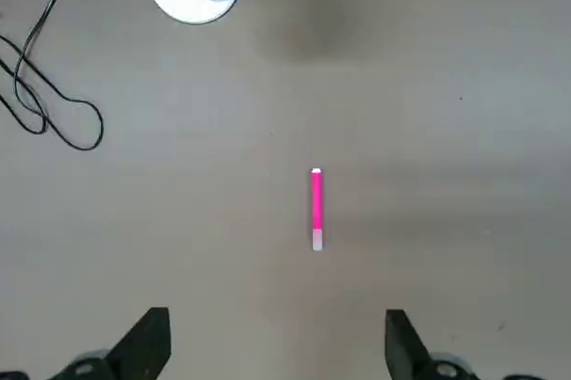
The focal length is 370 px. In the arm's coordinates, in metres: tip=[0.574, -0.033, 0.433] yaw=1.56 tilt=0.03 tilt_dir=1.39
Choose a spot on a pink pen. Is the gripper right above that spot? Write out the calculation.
Pink pen: pixel (318, 208)
Going straight down, the gripper lands at: (291, 192)
Offset right in the picture ≈ 0.042 m
Offset up in the picture ≈ -0.026 m
Picture right, in the arm's axes = (cos(yaw), sin(yaw)) = (cos(1.56), sin(1.56)) = (0.011, 1.000)
Picture up, in the arm's axes = (-sin(yaw), cos(yaw)) = (-1.000, 0.011)
Move = offset right * picture right + offset up * picture up = 0.042 * (0.011, 1.000) + (-0.026) * (-1.000, 0.011) = (0.026, 0.042) m
Goal = tip + move = (0.574, -0.033) + (0.026, 0.042) = (0.600, 0.009) m
Length of the move = sqrt(0.026^2 + 0.042^2) = 0.049 m
Lined up (within 0.02 m)? 0.049 >= 0.02, so no
